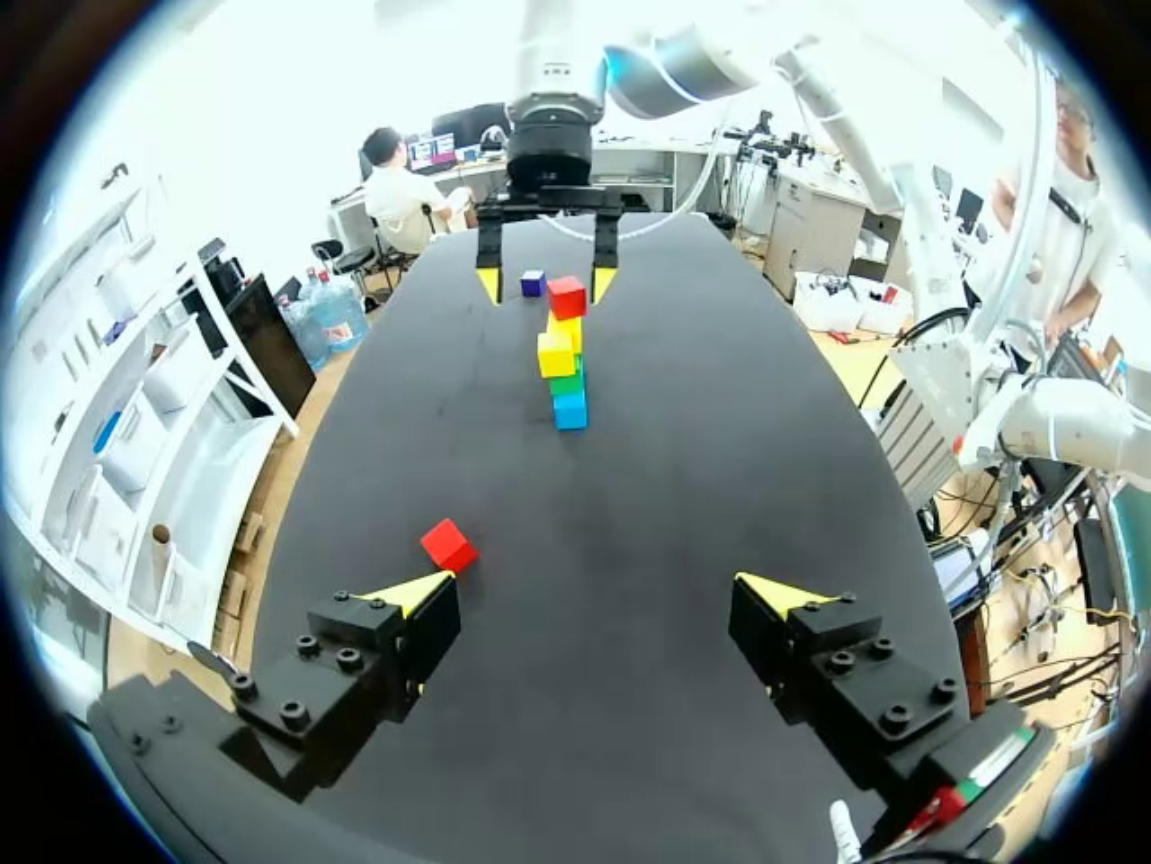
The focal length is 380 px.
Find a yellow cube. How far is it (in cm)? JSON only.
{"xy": [553, 346], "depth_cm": 32.5}
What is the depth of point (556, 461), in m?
0.357
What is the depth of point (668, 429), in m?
0.376
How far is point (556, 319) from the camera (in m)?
0.354
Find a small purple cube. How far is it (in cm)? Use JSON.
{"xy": [533, 283], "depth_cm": 53.9}
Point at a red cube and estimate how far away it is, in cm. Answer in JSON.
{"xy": [445, 540], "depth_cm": 27.8}
